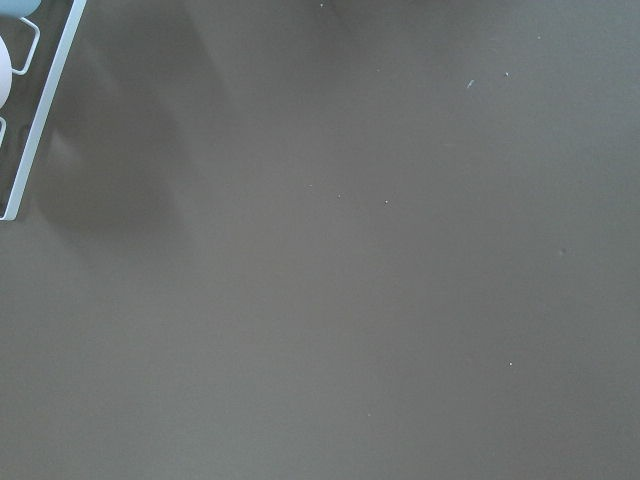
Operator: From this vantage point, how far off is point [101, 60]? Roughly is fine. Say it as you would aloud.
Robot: Forty-one centimetres
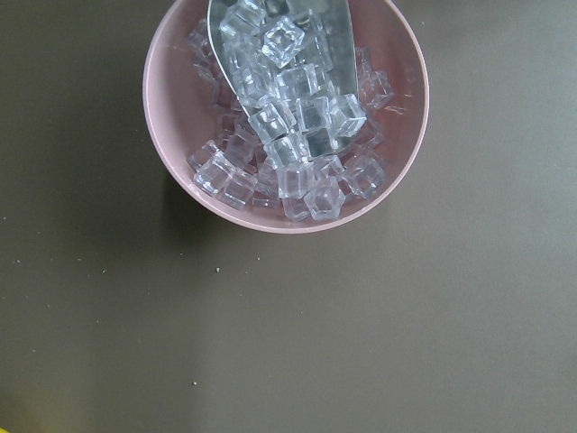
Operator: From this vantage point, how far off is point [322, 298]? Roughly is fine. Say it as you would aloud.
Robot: Thirty-eight centimetres
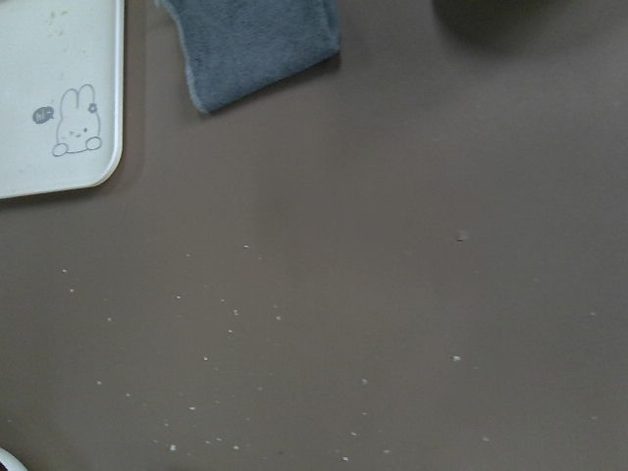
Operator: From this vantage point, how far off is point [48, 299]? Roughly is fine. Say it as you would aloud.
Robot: Forty-two centimetres
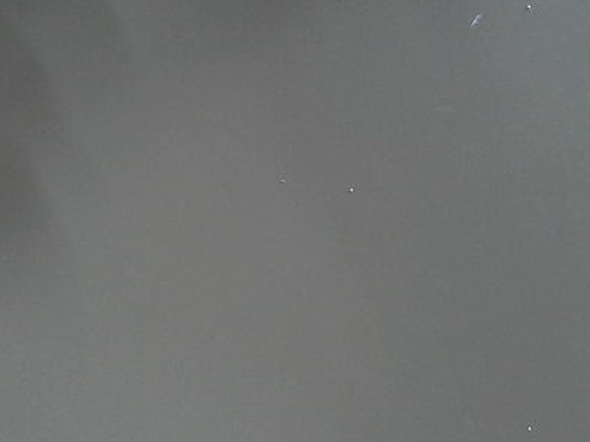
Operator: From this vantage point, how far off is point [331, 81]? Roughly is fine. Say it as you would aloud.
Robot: Forty-two centimetres
